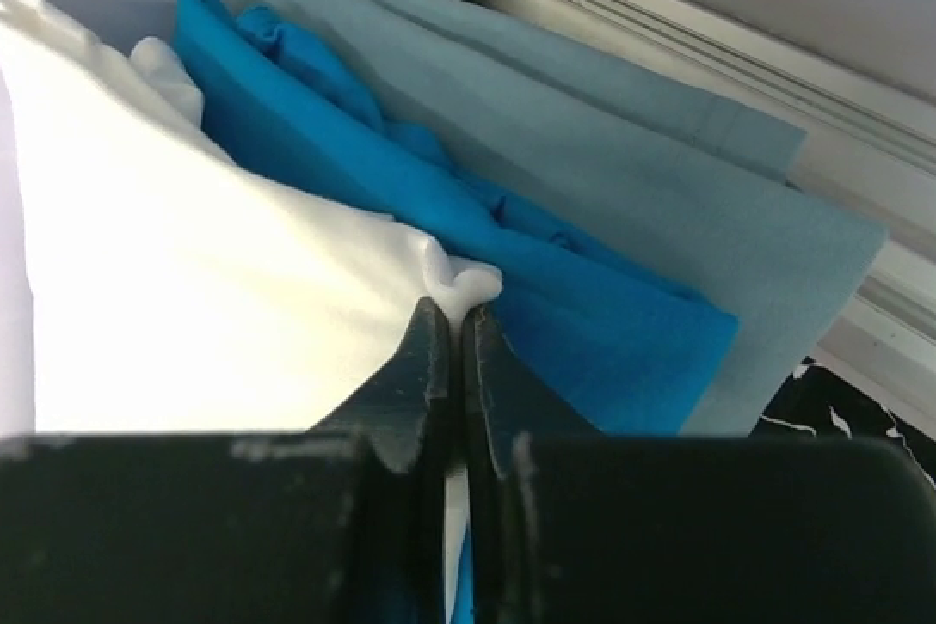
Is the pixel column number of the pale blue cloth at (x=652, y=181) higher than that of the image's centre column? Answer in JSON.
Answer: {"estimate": "yes"}
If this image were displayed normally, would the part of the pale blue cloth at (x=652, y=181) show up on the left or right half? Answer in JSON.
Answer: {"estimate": "right"}
